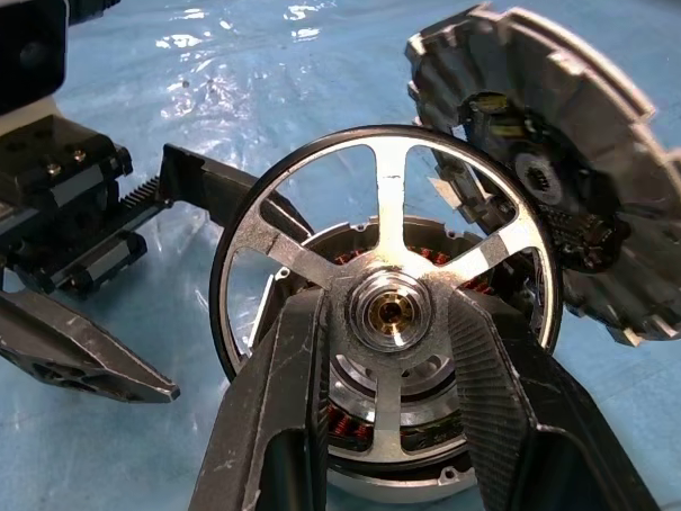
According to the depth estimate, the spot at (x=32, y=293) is 12.4 centimeters from the camera.
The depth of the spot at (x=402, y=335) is 10.0 centimeters.
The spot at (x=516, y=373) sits 6.7 centimeters from the camera.
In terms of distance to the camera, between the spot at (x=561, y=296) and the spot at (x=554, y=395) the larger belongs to the spot at (x=561, y=296).
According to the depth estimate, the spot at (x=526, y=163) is 10.8 centimeters from the camera.
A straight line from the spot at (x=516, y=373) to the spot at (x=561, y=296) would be 4.2 centimeters long.
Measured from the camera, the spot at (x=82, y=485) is 15.0 centimeters away.
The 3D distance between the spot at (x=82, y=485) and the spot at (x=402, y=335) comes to 12.8 centimeters.
